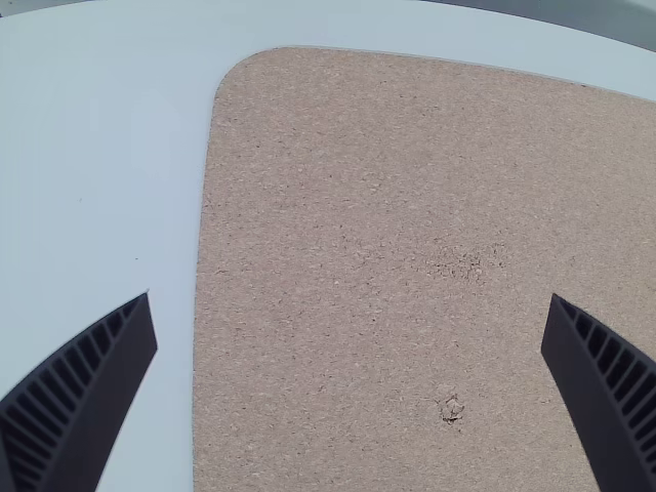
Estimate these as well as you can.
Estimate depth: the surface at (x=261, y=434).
roughly 244 mm
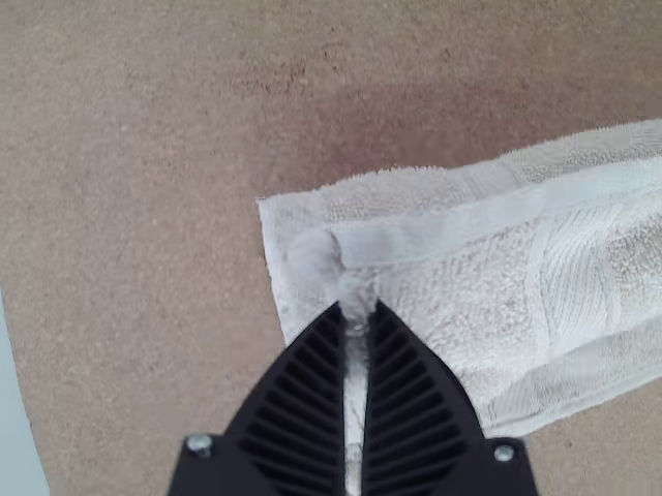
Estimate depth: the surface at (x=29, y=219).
roughly 190 mm
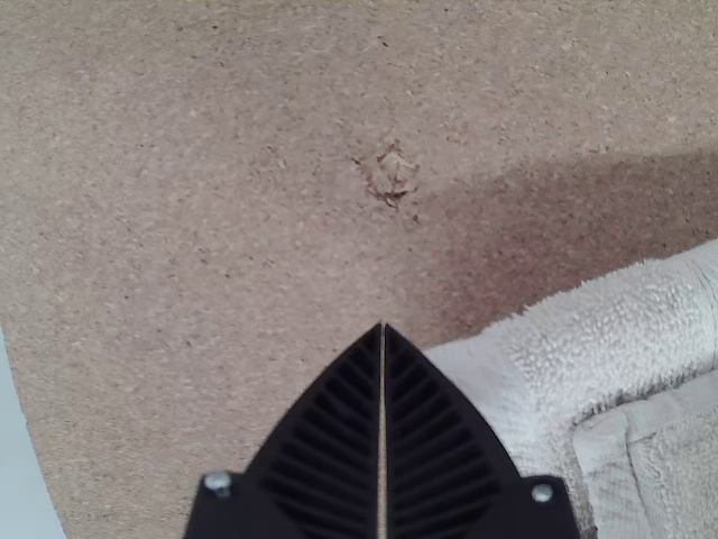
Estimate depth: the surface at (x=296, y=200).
roughly 144 mm
